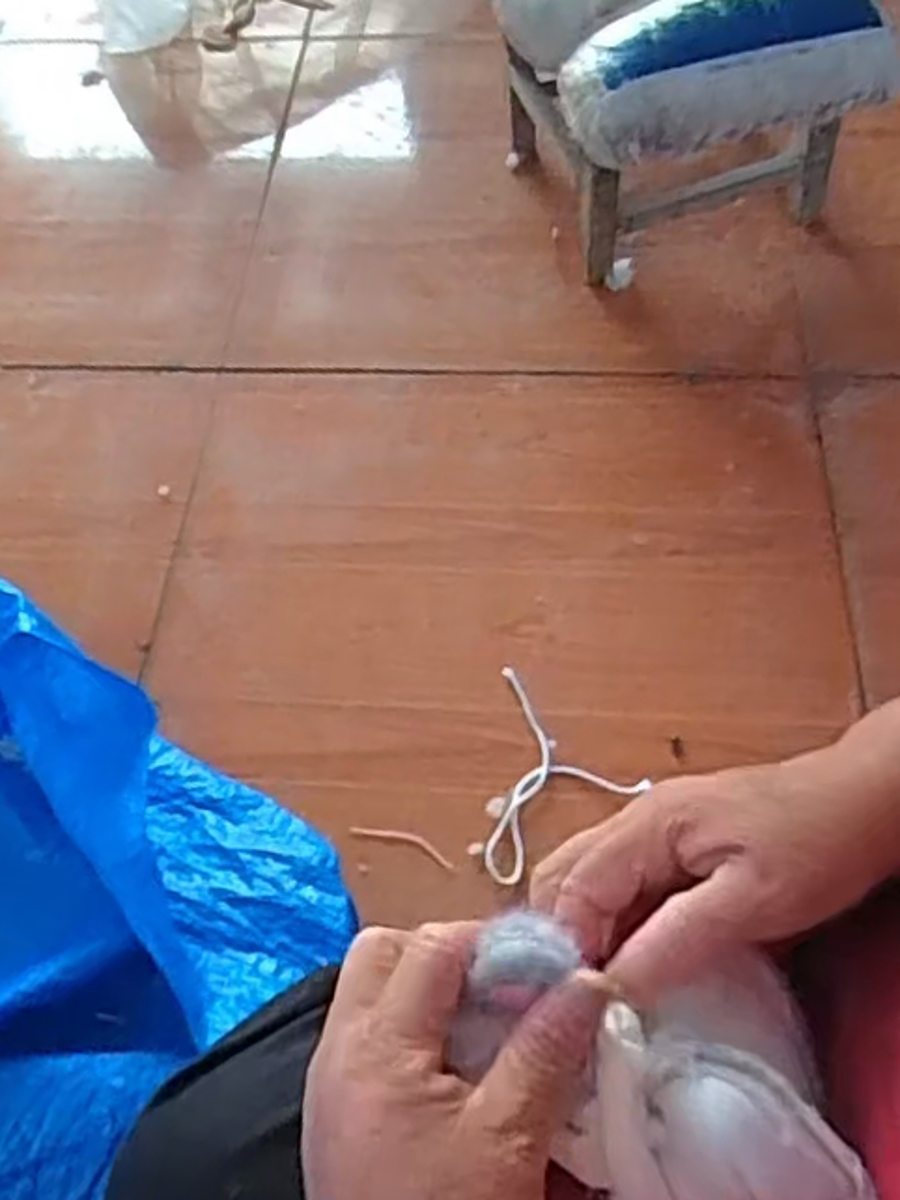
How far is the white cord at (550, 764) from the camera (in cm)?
85.0
